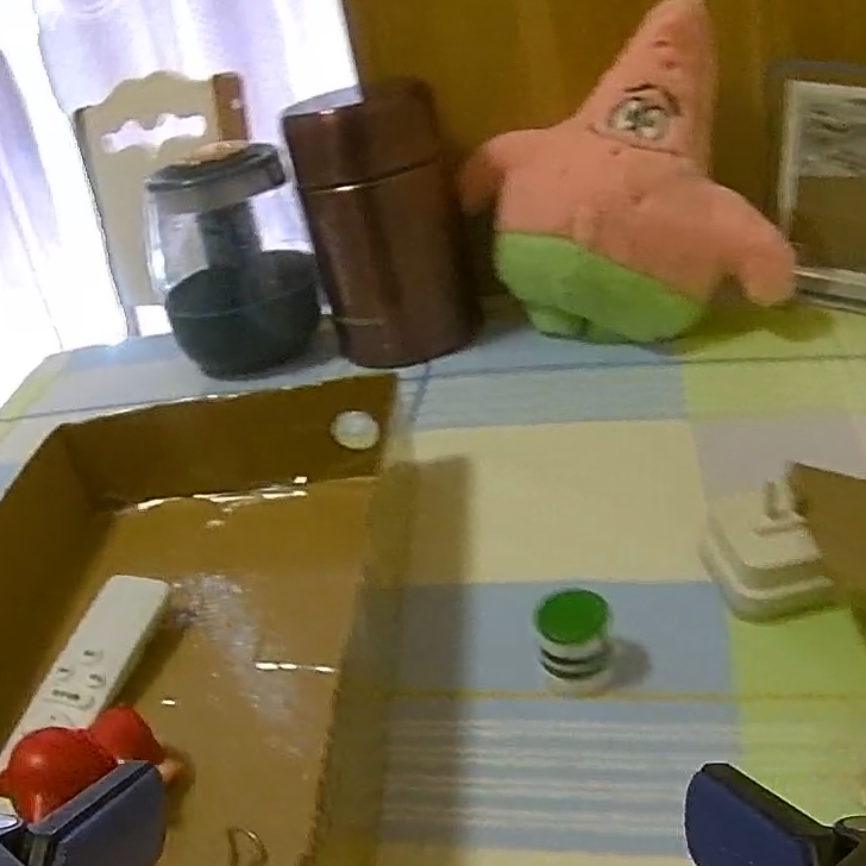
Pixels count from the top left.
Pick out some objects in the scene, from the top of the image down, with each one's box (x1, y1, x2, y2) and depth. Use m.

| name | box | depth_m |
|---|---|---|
| brown metal canister | [282, 79, 481, 368] | 0.554 |
| white power adapter | [699, 477, 835, 619] | 0.362 |
| green and white jar | [534, 589, 616, 697] | 0.342 |
| red toy | [86, 705, 167, 766] | 0.343 |

